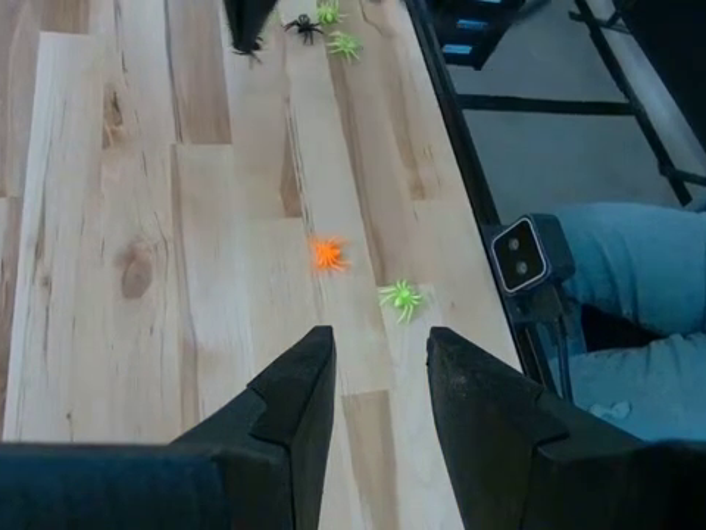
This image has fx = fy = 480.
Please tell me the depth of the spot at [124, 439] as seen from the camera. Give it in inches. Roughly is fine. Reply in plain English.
From the look of it, the spot at [124, 439] is 10 inches from the camera.
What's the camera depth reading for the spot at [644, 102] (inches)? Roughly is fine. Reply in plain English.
In camera coordinates, the spot at [644, 102] has a depth of 77 inches.
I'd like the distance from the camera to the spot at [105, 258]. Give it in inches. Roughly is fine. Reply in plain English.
The spot at [105, 258] is at a depth of 11 inches.
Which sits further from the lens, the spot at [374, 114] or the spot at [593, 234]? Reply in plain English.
Of the two, the spot at [593, 234] and the spot at [374, 114], the farther is the spot at [593, 234].
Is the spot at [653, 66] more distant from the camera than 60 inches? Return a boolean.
True
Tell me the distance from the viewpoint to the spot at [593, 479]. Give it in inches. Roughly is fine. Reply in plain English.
The spot at [593, 479] lies at roughly 2 inches from the camera.
